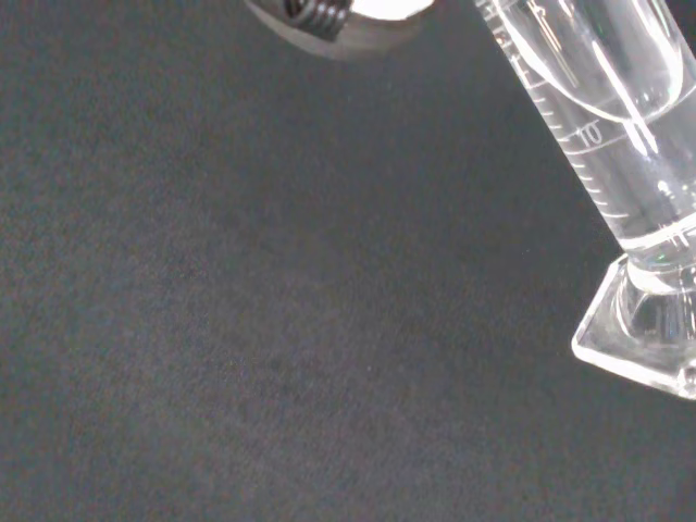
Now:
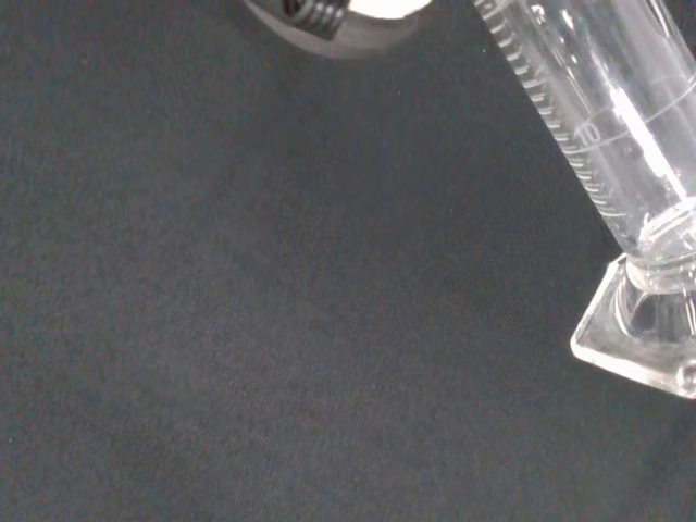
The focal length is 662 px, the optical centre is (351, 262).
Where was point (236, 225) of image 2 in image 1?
[217, 178]
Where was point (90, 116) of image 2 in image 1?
[58, 52]
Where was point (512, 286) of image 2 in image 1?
[535, 256]
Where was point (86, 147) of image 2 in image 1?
[52, 86]
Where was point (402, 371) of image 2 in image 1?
[403, 352]
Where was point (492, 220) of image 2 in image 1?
[512, 177]
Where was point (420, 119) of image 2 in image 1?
[431, 58]
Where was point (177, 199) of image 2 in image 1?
[151, 147]
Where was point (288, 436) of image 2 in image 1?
[269, 423]
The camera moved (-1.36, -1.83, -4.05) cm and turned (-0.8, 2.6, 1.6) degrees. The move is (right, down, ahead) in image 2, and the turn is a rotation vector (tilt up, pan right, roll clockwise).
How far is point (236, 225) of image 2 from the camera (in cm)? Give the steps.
Same point in image 1: (217, 178)
Lens distortion: small
Corrected for the turn = (217, 178) rotated by (0.8, -2.6, -1.6) degrees = (183, 172)
Shift in x = 183 - 236 = -53 px
Pixels from centre = 183 - 351 = -168 px
Depth = (focal length * move right - pixels from centre * move ahead) / shift = (662 * (-1.36) - (-168) * (-4.05)) / (-53) = (-900.32 - 680.4) / (-53) = -1580.72 / (-53) = 29.8 cm
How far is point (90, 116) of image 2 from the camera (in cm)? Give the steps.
Same point in image 1: (58, 52)
Lens distortion: small
Corrected for the turn = (58, 52) rotated by (0.8, -2.6, -1.6) degrees = (14, 46)
Shift in x = 14 - 90 = -76 px
Pixels from centre = 14 - 351 = -337 px
Depth = (focal length * move right - pixels from centre * move ahead) / shift = (662 * (-1.36) - (-337) * (-4.05)) / (-76) = (-900.32 - 1364.85) / (-76) = -2265.17 / (-76) = 29.8 cm
